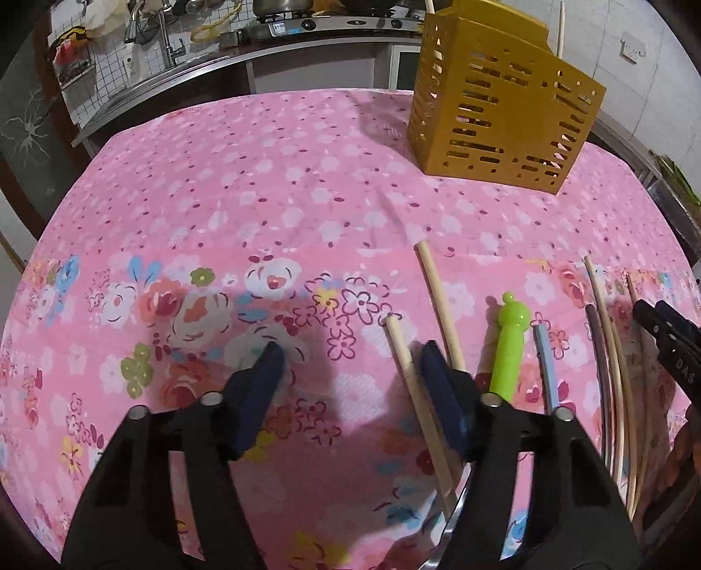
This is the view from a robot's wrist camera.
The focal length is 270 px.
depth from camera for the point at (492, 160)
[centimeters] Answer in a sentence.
Along the camera's viewing axis, the point at (492, 160) is 18.5 cm out.

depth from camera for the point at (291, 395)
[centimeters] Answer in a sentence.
Along the camera's viewing axis, the point at (291, 395) is 11.1 cm out.

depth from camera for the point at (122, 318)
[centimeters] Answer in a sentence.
Along the camera's viewing axis, the point at (122, 318) is 12.3 cm out.

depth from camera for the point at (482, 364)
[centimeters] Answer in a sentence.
Along the camera's viewing axis, the point at (482, 364) is 12.0 cm out.

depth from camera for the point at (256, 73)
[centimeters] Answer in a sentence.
Along the camera's viewing axis, the point at (256, 73) is 68.1 cm out.

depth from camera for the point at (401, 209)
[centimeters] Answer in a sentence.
Along the camera's viewing axis, the point at (401, 209) is 17.5 cm out.

